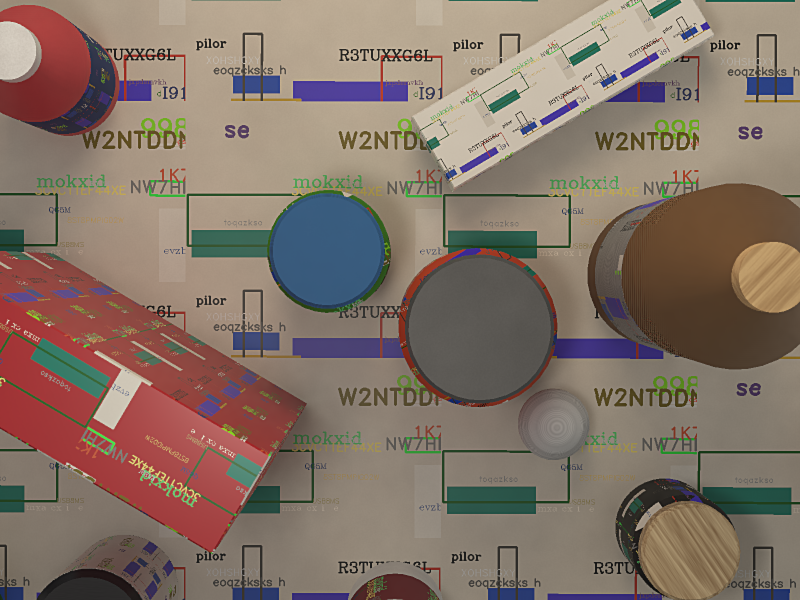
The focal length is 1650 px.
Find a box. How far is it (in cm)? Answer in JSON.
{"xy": [555, 83], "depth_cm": 97.2}
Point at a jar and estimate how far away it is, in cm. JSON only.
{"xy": [677, 540], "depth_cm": 91.5}
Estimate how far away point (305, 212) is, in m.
0.873
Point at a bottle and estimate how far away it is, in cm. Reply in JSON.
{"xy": [53, 72], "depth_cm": 88.0}
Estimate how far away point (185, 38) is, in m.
1.008
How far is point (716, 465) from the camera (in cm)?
101.3
